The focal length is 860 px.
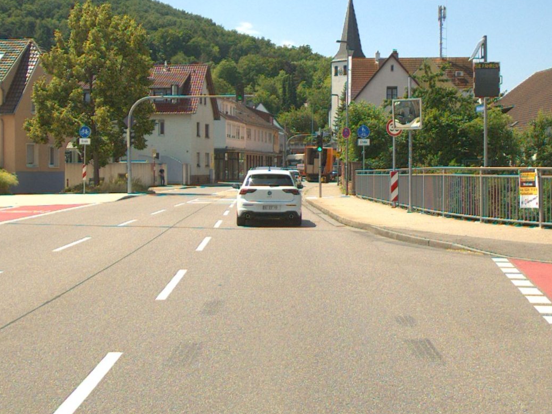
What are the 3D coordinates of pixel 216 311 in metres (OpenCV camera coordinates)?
(-0.65, 1.10, 9.60)

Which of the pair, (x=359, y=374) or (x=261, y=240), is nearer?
(x=359, y=374)

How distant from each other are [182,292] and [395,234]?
29.3 feet

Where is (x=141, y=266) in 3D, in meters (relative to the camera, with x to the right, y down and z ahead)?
(-2.13, 0.90, 13.84)

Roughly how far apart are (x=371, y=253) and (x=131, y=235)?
647 centimetres

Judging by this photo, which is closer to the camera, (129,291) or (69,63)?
(129,291)

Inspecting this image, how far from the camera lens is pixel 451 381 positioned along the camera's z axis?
6.67 m

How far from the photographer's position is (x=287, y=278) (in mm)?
12304

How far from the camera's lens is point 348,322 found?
8860 millimetres

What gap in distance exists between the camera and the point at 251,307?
384 inches

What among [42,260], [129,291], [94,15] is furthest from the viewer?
[94,15]

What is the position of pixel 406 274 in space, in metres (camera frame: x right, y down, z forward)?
(1.93, 0.94, 12.69)

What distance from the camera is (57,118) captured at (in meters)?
48.4

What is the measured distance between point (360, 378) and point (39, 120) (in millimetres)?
45397

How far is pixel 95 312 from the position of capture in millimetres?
9460

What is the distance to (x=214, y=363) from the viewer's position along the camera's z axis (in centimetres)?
712

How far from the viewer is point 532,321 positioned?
29.6ft

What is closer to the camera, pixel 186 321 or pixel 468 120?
pixel 186 321

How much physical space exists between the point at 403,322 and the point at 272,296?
2.18 meters

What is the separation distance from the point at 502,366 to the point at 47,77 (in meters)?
54.7

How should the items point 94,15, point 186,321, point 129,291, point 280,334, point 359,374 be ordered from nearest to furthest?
point 359,374 → point 280,334 → point 186,321 → point 129,291 → point 94,15

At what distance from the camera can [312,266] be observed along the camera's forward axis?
1361 cm

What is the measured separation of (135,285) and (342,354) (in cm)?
479
